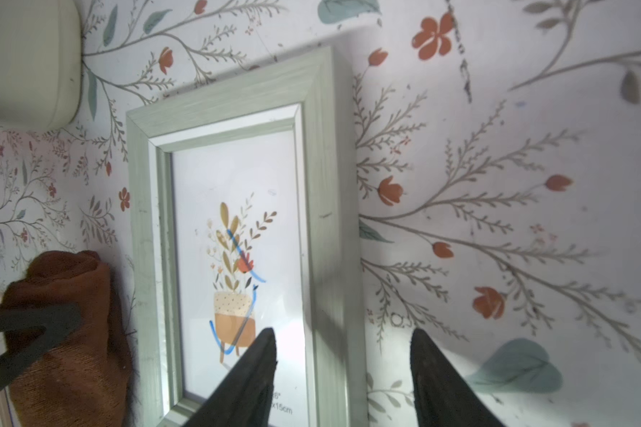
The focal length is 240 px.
### Which horizontal and vertical shift centers the end effector on the small brown soft fabric cloth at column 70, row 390, in metres? Round it.
Left: 0.19m, then down: 0.09m

### In the direction the gripper is pointing, how far off is the small brown soft fabric cloth, in metres? Round it.
0.03m

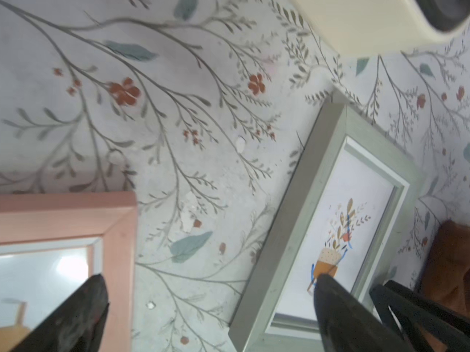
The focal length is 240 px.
### In the direction the gripper is pointing, how far off is the small brown soft fabric cloth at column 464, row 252, in metres? Round it.
0.14m

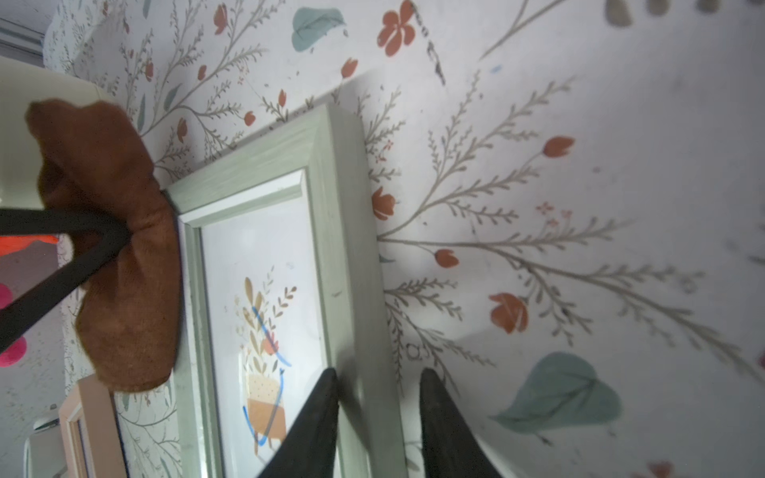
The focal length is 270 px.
### In the direction the gripper is pointing, how far off is the brown cloth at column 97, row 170, in metres? Round it.
0.07m

